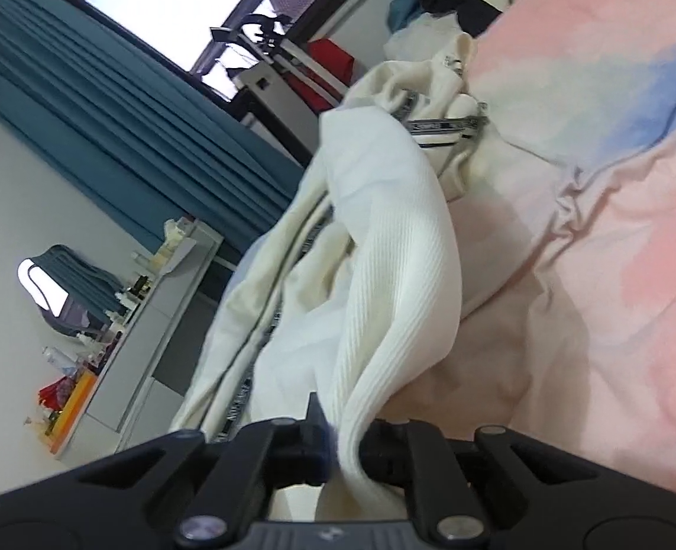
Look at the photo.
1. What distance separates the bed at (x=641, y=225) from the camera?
About 22 centimetres.
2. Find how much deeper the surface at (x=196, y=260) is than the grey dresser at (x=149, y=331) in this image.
About 36 centimetres.
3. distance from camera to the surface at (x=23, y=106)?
About 186 centimetres.
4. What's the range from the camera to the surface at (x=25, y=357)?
About 151 centimetres.
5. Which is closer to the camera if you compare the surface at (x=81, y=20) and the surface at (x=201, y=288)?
The surface at (x=81, y=20).
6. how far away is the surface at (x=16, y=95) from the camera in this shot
About 184 centimetres.
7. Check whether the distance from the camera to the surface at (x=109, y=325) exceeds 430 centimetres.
No.
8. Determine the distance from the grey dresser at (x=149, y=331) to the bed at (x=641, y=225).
About 166 centimetres.
